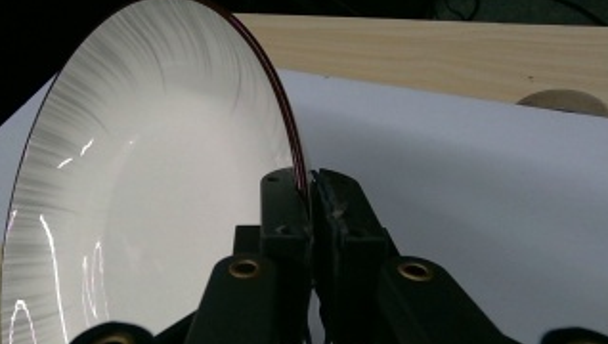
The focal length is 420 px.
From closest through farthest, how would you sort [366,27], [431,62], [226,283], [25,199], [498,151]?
[226,283] < [25,199] < [498,151] < [431,62] < [366,27]

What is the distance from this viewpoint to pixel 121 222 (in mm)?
192

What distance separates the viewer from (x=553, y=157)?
215mm

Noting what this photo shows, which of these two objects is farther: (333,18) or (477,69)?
(333,18)

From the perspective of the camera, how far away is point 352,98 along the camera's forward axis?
0.288 meters

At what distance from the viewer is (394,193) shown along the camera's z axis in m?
0.231

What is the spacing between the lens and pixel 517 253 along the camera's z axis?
19.4 centimetres

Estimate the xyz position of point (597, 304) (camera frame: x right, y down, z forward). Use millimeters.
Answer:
(114, 52, 172)

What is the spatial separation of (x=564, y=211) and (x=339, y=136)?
0.126 meters

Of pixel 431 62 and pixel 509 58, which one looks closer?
pixel 509 58

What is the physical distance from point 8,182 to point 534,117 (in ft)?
1.500

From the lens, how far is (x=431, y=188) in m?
0.227

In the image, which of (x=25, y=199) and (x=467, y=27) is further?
(x=467, y=27)

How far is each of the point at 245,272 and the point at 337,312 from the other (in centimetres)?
1.9

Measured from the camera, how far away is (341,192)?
0.302 feet

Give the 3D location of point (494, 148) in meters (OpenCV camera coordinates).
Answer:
(0.100, -0.013, 0.230)

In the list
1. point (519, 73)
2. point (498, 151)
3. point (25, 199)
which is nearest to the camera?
point (25, 199)

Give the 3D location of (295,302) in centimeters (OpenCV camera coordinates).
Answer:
(-0.2, 2.4, 7.6)

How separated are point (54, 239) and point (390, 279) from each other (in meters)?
0.187

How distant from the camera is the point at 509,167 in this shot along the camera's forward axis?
0.221 metres

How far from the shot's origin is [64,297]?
0.612 feet

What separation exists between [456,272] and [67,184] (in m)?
0.193

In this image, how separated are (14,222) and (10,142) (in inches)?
13.06
